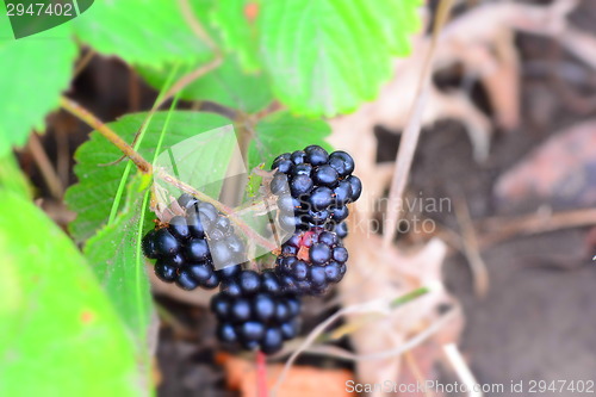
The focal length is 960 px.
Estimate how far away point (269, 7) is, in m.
0.228
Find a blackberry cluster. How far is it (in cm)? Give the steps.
Location: (296, 260)
Edge pixels: (186, 289), (360, 184)
Apparent size = √((360 − 186)² + (289 − 184)²) = 203 px
Actual size ≈ 4.0 cm
Depth = focal length × actual size / apparent size = 960 × 4.0 / 203 = 18.9 cm
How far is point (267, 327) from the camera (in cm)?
23.4
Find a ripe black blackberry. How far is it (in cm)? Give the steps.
Location: (194, 246)
Edge pixels: (143, 237), (243, 254)
Apparent size = √((243 − 143)² + (254 − 237)²) = 101 px
Actual size ≈ 2.0 cm
Depth = focal length × actual size / apparent size = 960 × 2.0 / 101 = 19.0 cm
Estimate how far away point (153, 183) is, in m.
0.191
